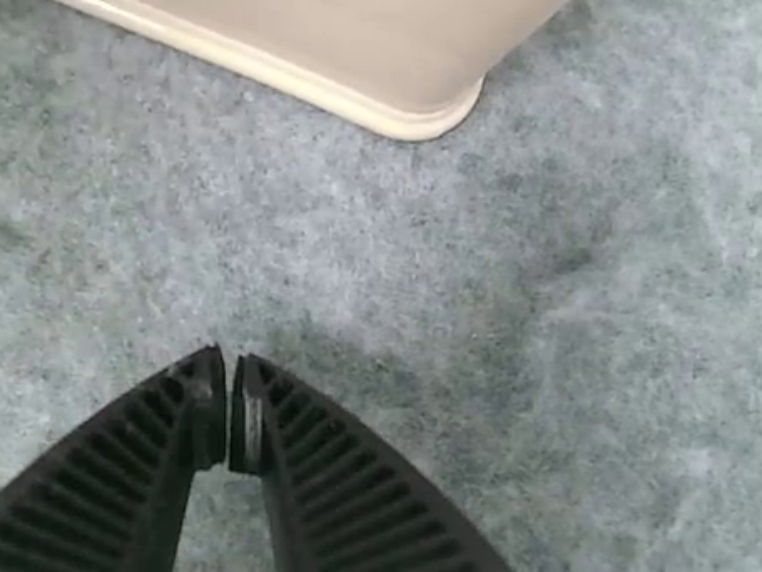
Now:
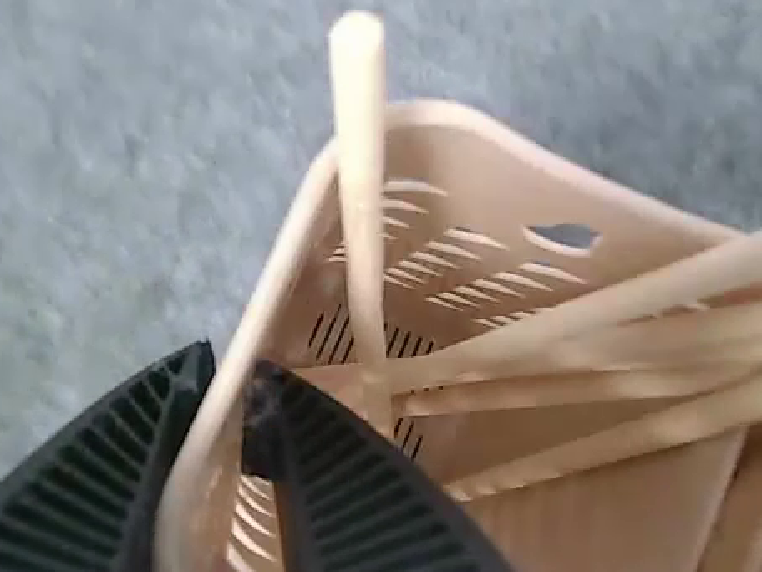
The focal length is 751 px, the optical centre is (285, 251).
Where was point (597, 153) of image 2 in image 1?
out of view
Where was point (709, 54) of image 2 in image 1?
out of view
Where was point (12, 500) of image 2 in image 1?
on the gripper
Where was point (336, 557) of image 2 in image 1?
on the gripper
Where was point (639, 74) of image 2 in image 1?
out of view
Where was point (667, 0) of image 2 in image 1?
out of view
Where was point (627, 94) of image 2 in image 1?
out of view
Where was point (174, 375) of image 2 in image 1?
on the gripper
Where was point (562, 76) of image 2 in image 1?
out of view
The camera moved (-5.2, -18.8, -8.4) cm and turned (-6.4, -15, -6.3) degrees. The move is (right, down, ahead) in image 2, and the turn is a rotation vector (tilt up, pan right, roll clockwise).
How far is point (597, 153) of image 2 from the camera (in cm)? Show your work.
In image 1: out of view, so can't triangulate
Depth by eye: about 26.1 cm
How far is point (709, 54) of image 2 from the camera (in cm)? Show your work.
In image 1: out of view, so can't triangulate
Depth by eye: about 26.3 cm
